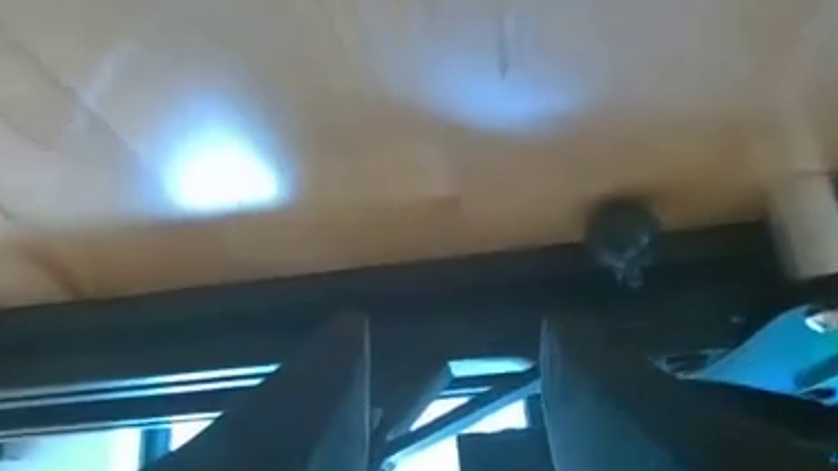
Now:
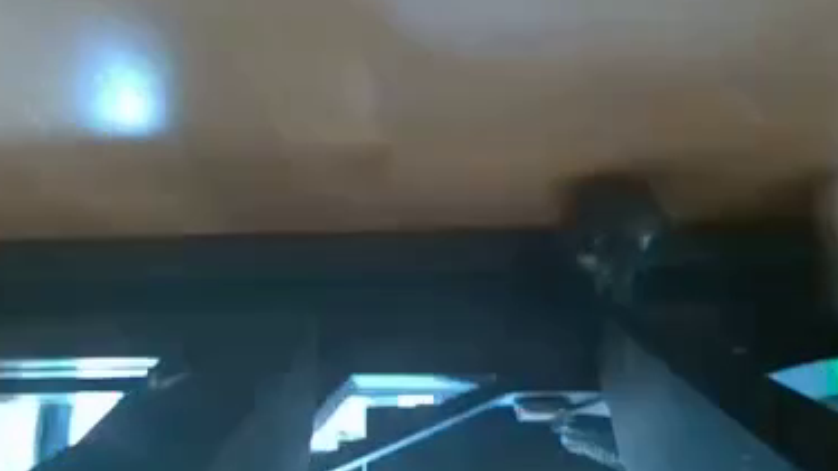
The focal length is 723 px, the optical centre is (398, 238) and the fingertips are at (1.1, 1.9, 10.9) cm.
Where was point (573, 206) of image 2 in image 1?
[591, 225]
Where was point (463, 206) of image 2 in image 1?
[510, 231]
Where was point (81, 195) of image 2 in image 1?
[241, 249]
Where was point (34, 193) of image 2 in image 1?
[210, 250]
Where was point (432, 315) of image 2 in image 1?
[496, 314]
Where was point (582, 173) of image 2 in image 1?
[595, 201]
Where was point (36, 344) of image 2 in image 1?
[212, 359]
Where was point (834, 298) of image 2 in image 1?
[788, 268]
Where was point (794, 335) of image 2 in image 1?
[774, 303]
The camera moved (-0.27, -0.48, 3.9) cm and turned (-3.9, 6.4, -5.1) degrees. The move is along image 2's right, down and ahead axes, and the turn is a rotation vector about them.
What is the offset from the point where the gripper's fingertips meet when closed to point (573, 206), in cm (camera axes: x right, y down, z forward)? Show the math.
In image 1: (591, 225)
Lens distortion: small
Corrected for the turn = (591, 225) rotated by (3.9, -6.4, 5.1) degrees = (510, 190)
Disparity in x = 510 - 573 = -63 px
Pixels from centre = 510 - 398 = 112 px
Depth = (focal length * move right - pixels from centre * move ahead) / disparity = (723 * (-0.27) - 112 * 3.9) / (-63) = (-195.21 - 436.8) / (-63) = -632.01 / (-63) = 10.0 cm
Right of the camera = (x - centre x) * depth / focal length = (573 - 398) * 10.0 / 723 = 2.4 cm
Down from the camera = (y - centre y) * depth / focal length = (206 - 238) * 10.0 / 723 = -0.4 cm
Offset = (right, down, depth) - fingertips = (2.4, -0.4, 10.0) - (1.1, 1.9, 10.9) = (1.3, -2.3, -0.9) cm
Would closing now pinch that exact spot? no
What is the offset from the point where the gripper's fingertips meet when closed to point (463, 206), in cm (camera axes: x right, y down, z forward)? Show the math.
In image 1: (510, 231)
Lens distortion: small
Corrected for the turn = (510, 231) rotated by (3.9, -6.4, 5.1) degrees = (431, 188)
Disparity in x = 431 - 463 = -32 px
Pixels from centre = 431 - 398 = 33 px
Depth = (focal length * move right - pixels from centre * move ahead) / disparity = (723 * (-0.27) - 33 * 3.9) / (-32) = (-195.21 - 128.7) / (-32) = -323.91 / (-32) = 10.1 cm
Right of the camera = (x - centre x) * depth / focal length = (463 - 398) * 10.1 / 723 = 0.9 cm
Down from the camera = (y - centre y) * depth / focal length = (206 - 238) * 10.1 / 723 = -0.4 cm
Offset = (right, down, depth) - fingertips = (0.9, -0.4, 10.1) - (1.1, 1.9, 10.9) = (-0.2, -2.3, -0.8) cm
Would closing now pinch that exact spot? no
